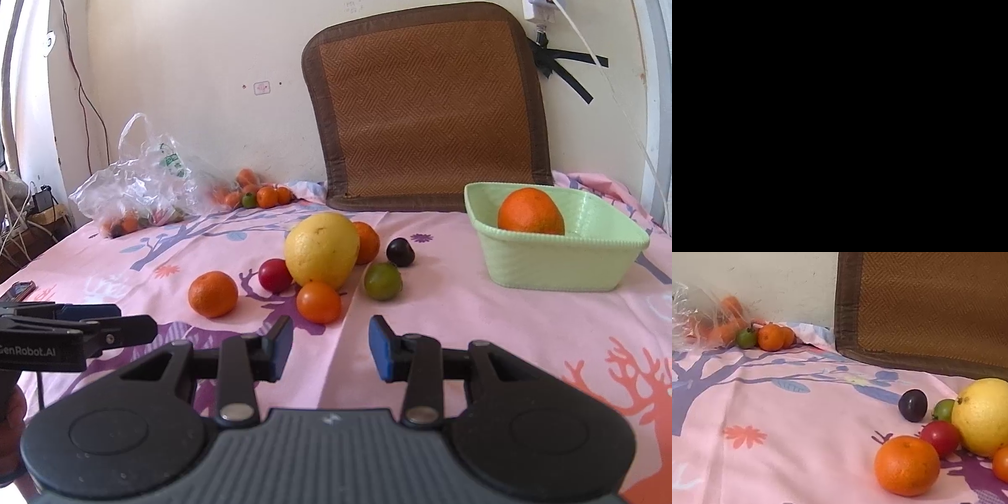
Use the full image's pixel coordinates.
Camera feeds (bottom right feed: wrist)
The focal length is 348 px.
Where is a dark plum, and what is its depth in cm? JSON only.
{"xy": [913, 404], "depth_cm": 30.9}
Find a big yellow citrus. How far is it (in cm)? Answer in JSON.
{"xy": [988, 417], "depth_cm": 25.2}
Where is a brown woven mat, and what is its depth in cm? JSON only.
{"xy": [947, 267], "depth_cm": 50.7}
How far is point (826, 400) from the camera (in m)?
0.321
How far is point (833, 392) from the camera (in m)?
0.340
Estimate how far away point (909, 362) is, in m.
0.493
